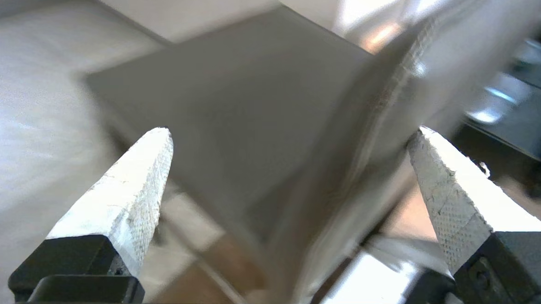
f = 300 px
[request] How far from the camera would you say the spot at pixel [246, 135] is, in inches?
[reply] Looks like 15.1 in.
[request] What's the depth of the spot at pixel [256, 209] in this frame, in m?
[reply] The camera is 0.323 m from the spot at pixel [256, 209].
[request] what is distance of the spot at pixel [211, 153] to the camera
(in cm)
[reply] It's roughly 35.7 cm from the lens.
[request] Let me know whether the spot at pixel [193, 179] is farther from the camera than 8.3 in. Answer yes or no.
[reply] yes
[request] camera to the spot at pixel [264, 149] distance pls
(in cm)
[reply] About 37.4 cm.
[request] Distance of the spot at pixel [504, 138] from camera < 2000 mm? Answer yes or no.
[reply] yes
